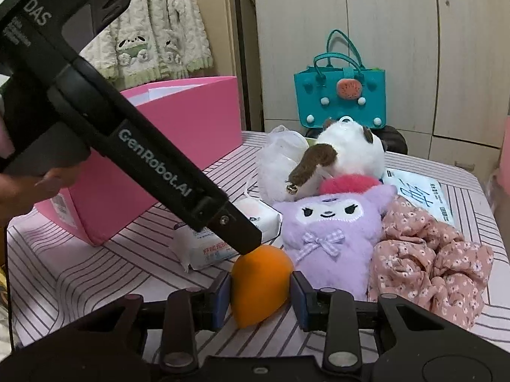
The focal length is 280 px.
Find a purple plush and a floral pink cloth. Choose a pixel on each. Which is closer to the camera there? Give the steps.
Purple plush: at (327, 230), depth: about 17.6 cm
Floral pink cloth: at (433, 256), depth: about 15.4 cm
Depths: 15.4 < 17.6
Closer: floral pink cloth
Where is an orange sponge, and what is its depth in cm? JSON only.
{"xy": [260, 282], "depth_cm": 14.0}
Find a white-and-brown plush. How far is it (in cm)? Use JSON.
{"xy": [350, 147], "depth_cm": 24.2}
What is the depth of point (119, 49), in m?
0.747
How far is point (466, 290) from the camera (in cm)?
12.4
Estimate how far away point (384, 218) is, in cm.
18.7
